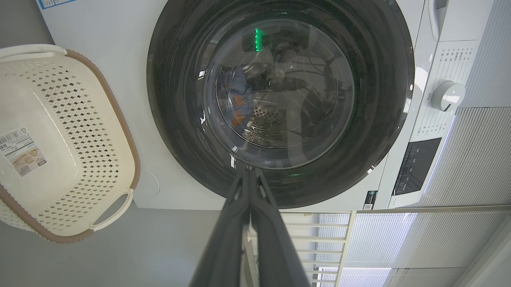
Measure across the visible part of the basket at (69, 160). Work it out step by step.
Real size ≈ 30.1 cm
Opposite edges: (69, 50), (69, 242)
Size in pixels = 242 - 50 = 192 px
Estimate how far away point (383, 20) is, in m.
0.260
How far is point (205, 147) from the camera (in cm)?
40.4
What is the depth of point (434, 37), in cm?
28.7
